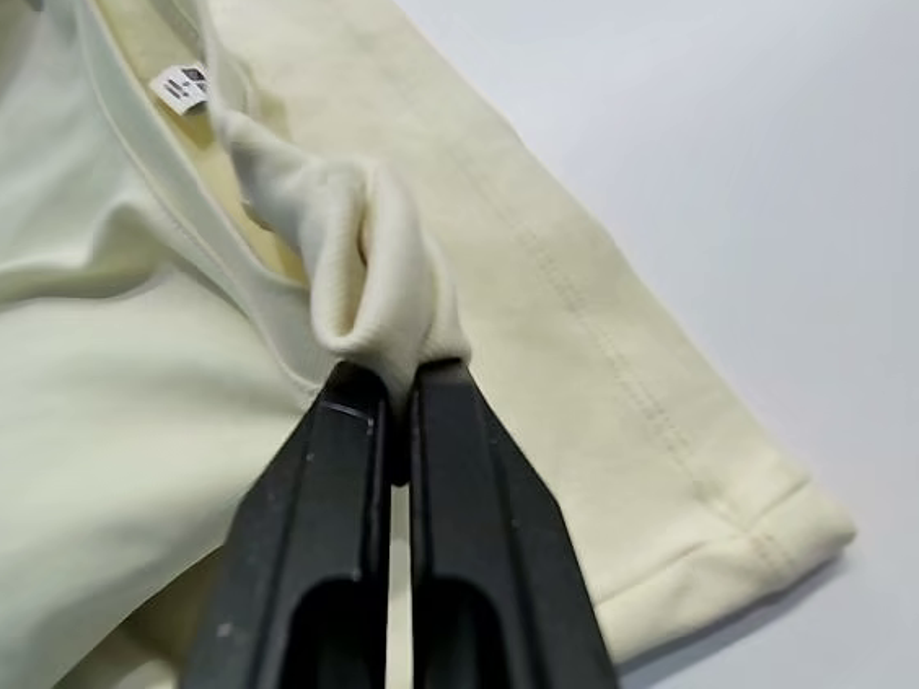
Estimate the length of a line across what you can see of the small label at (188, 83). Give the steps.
Actual span ≈ 1.9 cm
Endpoints: (164, 102), (205, 71)
Span in the image = sqrt((205 - 164)^2 + (102 - 71)^2) = 51 px
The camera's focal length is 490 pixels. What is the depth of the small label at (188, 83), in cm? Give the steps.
Distance from the camera = focal length * actual span / span in the image = 490 * 1.9 / 51 = 18.3 cm
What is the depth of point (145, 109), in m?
0.165
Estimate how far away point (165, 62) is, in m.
0.181
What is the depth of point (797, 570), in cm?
10.7
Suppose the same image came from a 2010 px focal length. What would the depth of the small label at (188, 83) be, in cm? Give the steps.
Distance from the camera = focal length * actual span / span in the image = 2010 * 1.9 / 51 = 74.9 cm
